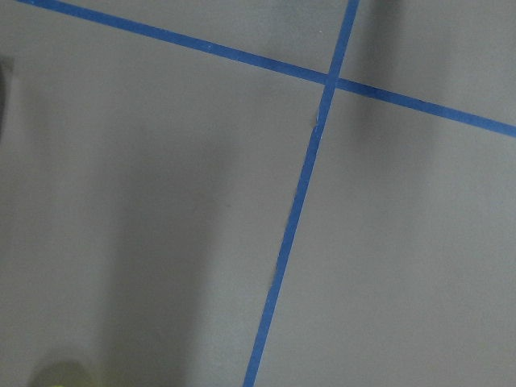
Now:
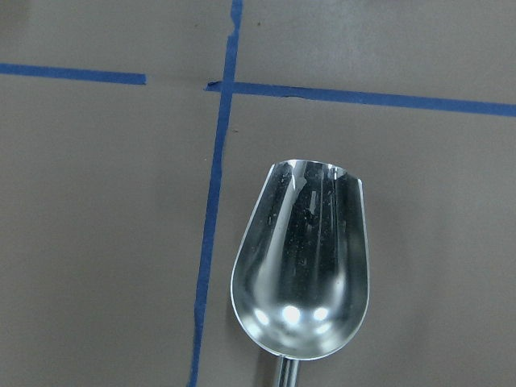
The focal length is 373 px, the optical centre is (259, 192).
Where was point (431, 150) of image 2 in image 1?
[86, 56]
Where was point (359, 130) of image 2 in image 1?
[27, 28]
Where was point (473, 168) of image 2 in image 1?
[118, 78]
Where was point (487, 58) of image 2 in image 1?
out of view
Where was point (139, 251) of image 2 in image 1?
out of view
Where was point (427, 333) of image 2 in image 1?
[54, 210]
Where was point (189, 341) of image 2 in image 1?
out of view
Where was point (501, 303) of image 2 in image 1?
[120, 195]
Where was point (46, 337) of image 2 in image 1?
out of view
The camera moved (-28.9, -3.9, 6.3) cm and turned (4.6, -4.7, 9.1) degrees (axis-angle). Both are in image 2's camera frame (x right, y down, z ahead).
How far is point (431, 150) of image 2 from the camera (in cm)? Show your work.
Same point in image 1: (86, 56)
Lens distortion: small
With the camera's turn undone = (86, 56) rotated by (-4.6, 4.7, -9.1) degrees = (109, 118)
Parallax in x = 109 - 431 = -322 px
Pixels from centre = 109 - 259 = -150 px
Depth = (focal length · move right - pixels from centre · move ahead) / parallax = (373 · (-28.9) - (-150) · 6.3) / (-322) = (-10779.7 - (-945)) / (-322) = -9834.7 / (-322) = 30.5 cm
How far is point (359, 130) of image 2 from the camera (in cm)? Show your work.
Same point in image 1: (27, 28)
Lens distortion: small
With the camera's turn undone = (27, 28) rotated by (-4.6, 4.7, -9.1) degrees = (54, 102)
Parallax in x = 54 - 359 = -305 px
Pixels from centre = 54 - 259 = -205 px
Depth = (focal length · move right - pixels from centre · move ahead) / parallax = (373 · (-28.9) - (-205) · 6.3) / (-305) = (-10779.7 - (-1291.5)) / (-305) = -9488.2 / (-305) = 31.1 cm
